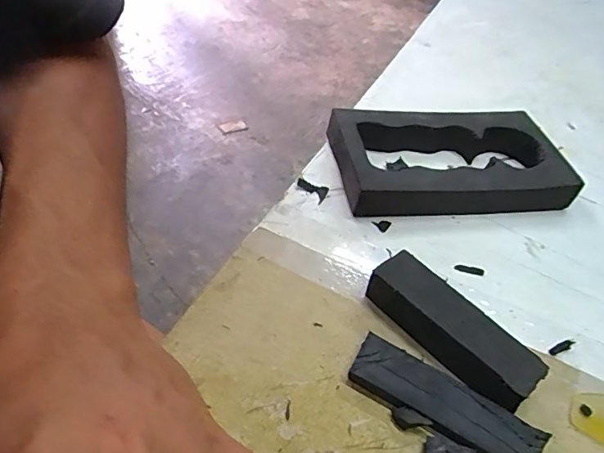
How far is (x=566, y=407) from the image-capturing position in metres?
0.22

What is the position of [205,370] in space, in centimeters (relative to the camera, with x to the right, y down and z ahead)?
(-4.2, 6.2, 21.5)

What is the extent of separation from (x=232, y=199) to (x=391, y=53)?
3.461 feet

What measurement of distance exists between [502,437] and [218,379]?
118 mm

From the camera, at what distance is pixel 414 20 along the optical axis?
216.7 cm

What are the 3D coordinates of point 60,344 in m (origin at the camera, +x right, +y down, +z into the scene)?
(-0.084, 0.041, 0.172)

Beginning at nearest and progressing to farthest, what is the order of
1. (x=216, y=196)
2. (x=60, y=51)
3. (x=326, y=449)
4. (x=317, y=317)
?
(x=326, y=449) < (x=317, y=317) < (x=60, y=51) < (x=216, y=196)

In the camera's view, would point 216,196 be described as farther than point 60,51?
Yes

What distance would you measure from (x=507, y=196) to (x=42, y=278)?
24.8 cm

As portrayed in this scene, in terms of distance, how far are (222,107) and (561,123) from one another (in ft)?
4.40

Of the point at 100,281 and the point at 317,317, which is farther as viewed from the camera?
the point at 317,317

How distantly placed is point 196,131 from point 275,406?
1322 millimetres

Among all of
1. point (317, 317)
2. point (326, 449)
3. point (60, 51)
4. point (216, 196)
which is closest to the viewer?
point (326, 449)

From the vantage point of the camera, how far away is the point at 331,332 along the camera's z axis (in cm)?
23.5

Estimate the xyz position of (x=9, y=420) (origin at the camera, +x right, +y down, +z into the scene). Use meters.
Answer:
(-0.080, 0.053, 0.136)

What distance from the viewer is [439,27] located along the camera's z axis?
0.49m

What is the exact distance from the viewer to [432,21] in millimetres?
522

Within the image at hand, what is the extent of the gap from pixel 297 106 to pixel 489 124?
1367mm

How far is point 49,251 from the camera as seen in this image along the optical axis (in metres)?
0.20

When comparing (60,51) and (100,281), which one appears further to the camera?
(60,51)

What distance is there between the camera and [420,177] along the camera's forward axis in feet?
0.96

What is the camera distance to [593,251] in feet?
0.95

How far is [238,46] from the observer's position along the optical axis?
1919 mm
